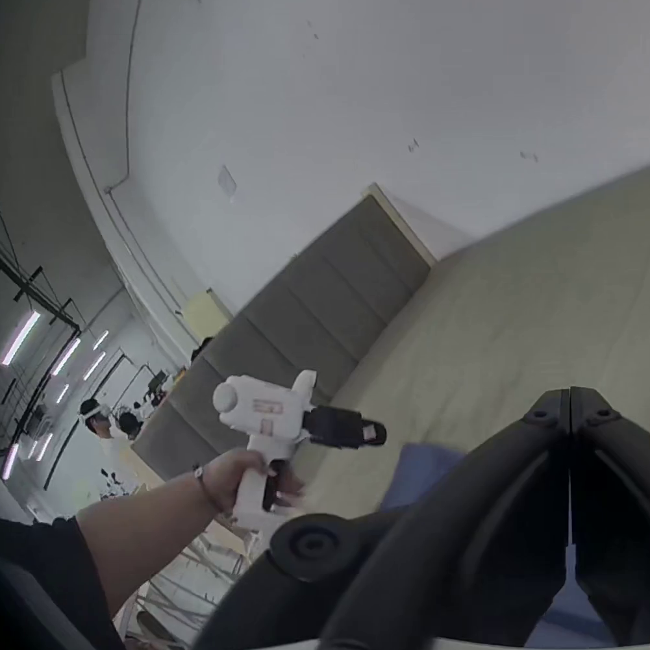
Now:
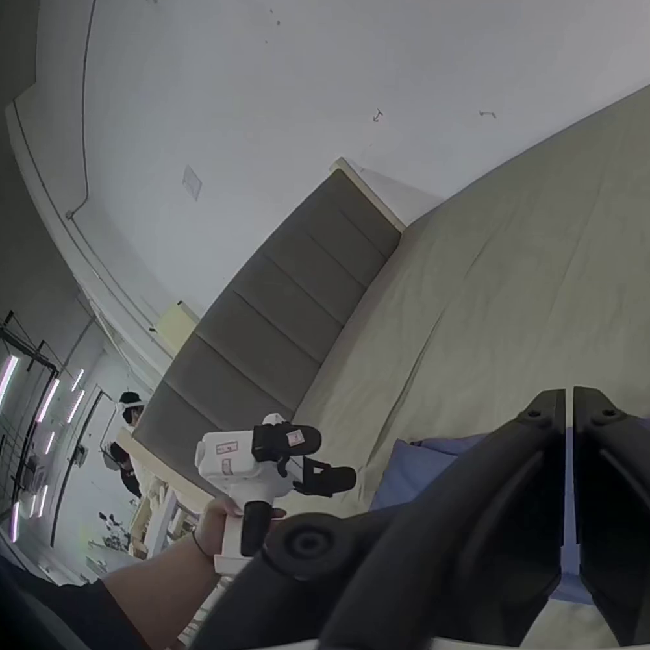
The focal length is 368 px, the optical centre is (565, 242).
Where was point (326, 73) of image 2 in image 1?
[362, 93]
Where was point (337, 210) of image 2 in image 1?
[362, 238]
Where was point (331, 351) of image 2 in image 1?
[342, 389]
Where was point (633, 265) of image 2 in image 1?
out of view
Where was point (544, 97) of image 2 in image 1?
[592, 143]
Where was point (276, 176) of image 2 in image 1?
[309, 190]
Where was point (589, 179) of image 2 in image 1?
[632, 260]
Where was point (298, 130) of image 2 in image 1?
[332, 148]
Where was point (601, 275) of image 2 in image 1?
[631, 407]
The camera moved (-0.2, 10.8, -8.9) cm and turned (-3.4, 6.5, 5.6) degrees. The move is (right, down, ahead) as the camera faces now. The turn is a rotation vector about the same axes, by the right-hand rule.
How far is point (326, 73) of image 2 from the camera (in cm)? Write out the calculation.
Same point in image 1: (362, 93)
Lens distortion: too large to triangulate
Estimated depth ≈ 101.0 cm
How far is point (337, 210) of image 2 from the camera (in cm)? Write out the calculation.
Same point in image 1: (362, 238)
Lens distortion: too large to triangulate
Estimated depth ≈ 111.2 cm
